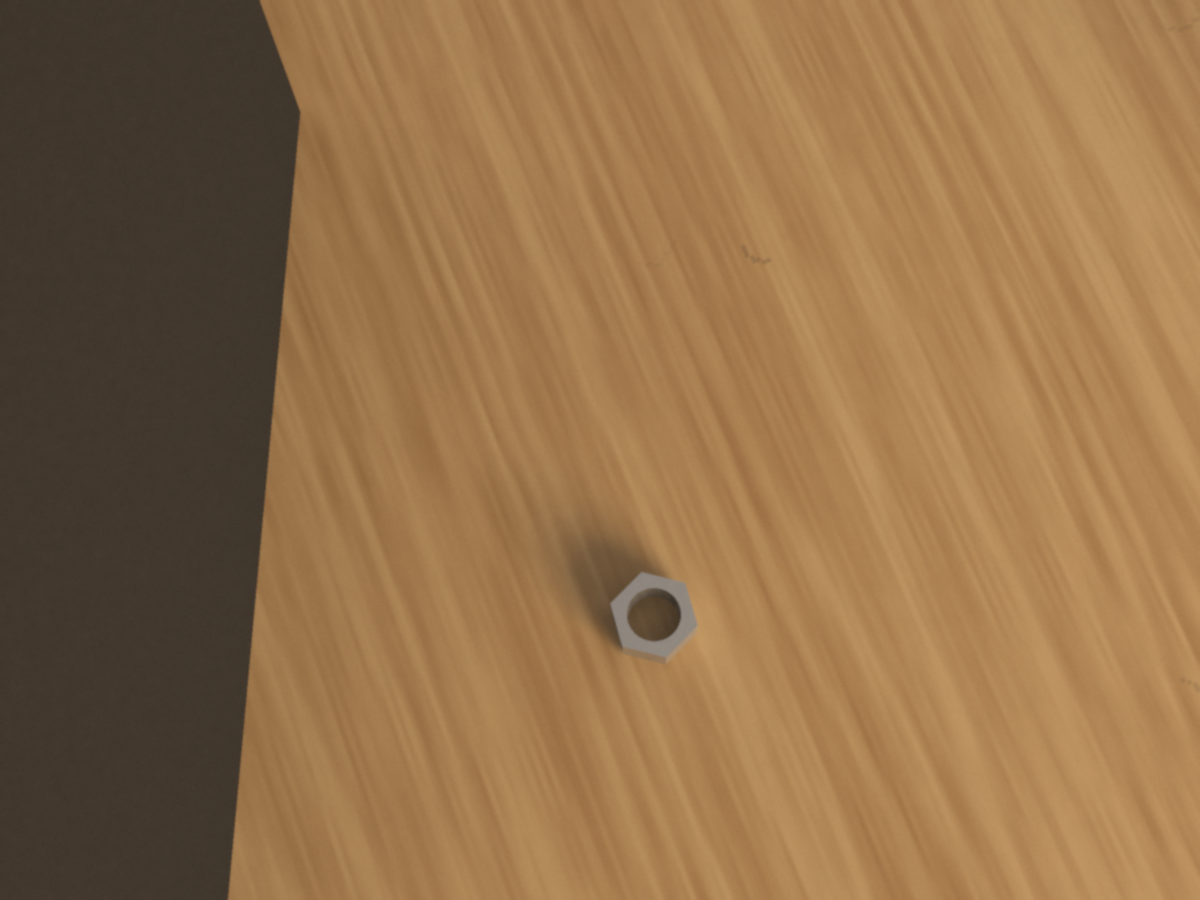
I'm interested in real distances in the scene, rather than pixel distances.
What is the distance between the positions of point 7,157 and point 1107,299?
0.682ft

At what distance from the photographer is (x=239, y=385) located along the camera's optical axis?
314 mm

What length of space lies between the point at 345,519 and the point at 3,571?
0.135 metres

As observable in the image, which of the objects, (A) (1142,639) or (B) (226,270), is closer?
(B) (226,270)

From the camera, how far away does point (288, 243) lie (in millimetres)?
351

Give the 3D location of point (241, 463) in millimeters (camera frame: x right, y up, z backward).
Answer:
(-58, -2, -318)

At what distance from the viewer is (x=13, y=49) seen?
200 millimetres

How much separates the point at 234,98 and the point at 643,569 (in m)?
0.102

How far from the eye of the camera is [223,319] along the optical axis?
0.301 m

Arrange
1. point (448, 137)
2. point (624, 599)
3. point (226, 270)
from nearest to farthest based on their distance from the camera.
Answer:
point (226, 270), point (624, 599), point (448, 137)

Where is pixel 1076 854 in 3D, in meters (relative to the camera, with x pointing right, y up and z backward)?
(0.077, -0.065, -0.319)

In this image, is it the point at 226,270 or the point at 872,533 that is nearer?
the point at 226,270

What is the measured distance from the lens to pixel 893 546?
0.333 meters

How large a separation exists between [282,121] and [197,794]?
0.118m

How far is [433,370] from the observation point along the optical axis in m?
0.344

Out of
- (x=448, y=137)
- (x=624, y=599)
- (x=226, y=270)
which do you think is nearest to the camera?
(x=226, y=270)

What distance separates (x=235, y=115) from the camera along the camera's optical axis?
30.4 centimetres

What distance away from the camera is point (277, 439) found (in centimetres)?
34.1

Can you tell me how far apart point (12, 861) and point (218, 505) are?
3.91 inches

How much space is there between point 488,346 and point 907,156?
8.3 centimetres

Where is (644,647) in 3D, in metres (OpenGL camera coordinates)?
(0.007, -0.032, -0.322)

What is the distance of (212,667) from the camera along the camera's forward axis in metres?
0.302
